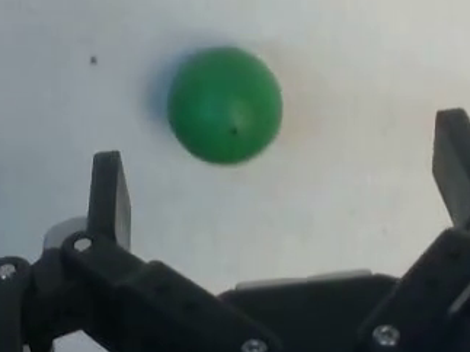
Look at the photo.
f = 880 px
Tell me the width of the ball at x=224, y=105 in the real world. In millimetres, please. To grasp the ball at x=224, y=105, the gripper must open about 43 millimetres.
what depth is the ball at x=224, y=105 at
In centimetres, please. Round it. The distance from the camera to the ball at x=224, y=105 is 32 centimetres.
